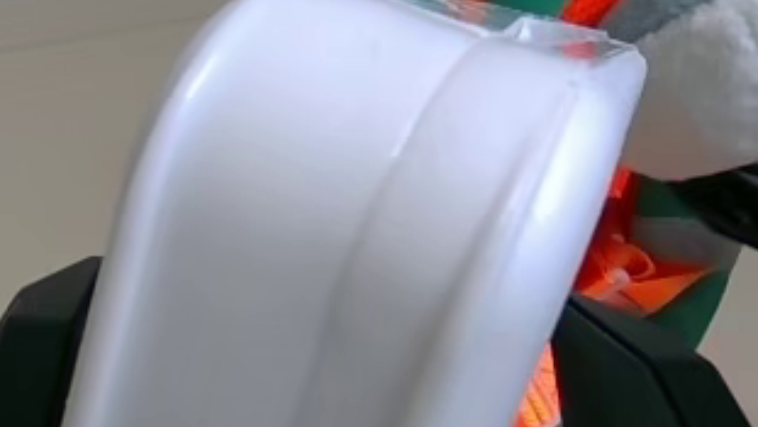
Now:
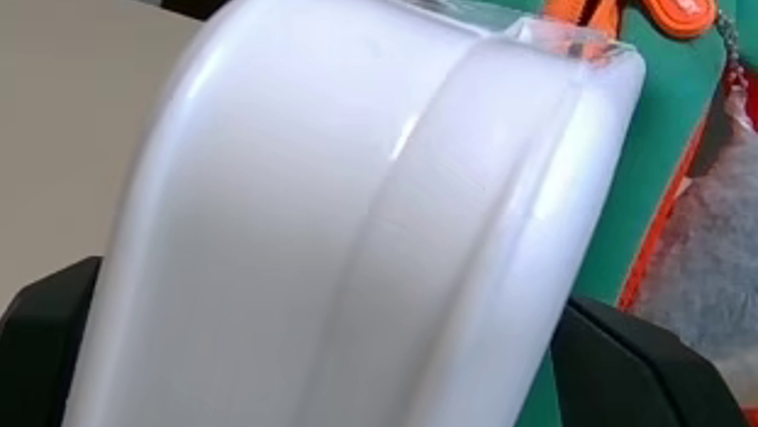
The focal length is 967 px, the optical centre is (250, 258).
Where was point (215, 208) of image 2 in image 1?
moved
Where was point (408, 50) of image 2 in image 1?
on the gripper
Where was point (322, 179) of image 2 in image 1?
moved
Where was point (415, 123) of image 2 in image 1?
moved
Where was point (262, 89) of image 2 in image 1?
moved
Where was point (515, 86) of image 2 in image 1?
on the gripper
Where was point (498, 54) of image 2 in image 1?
on the gripper
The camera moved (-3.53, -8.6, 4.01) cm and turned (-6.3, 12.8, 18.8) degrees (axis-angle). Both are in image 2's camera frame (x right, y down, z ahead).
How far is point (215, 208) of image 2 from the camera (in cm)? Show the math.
Same point in image 1: it moved, so can't triangulate
Depth by eye ~ 8.2 cm
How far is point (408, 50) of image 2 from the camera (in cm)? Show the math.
Same point in image 1: it moves with the camera, so can't triangulate
Depth by eye ~ 8.5 cm
